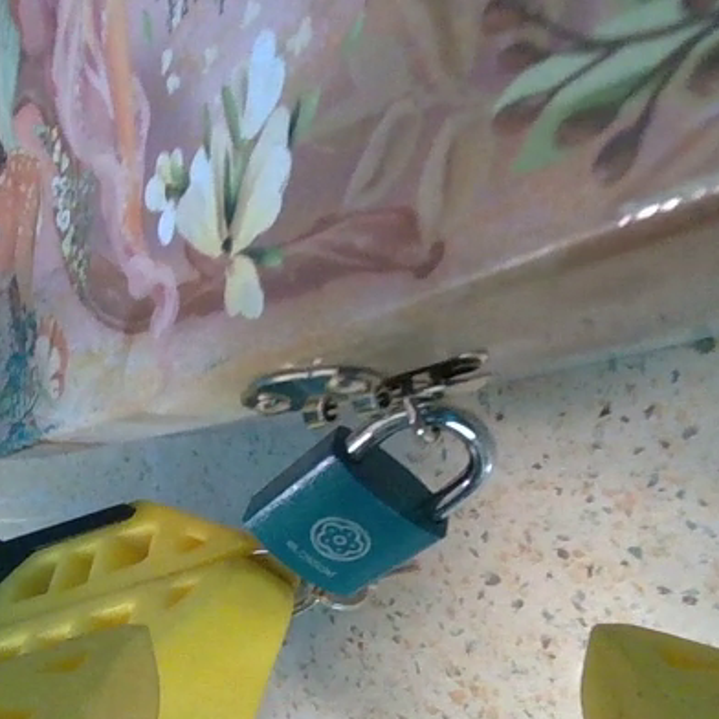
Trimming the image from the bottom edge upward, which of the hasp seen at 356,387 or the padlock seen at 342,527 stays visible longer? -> the hasp
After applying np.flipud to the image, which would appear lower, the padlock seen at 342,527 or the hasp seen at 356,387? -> the hasp
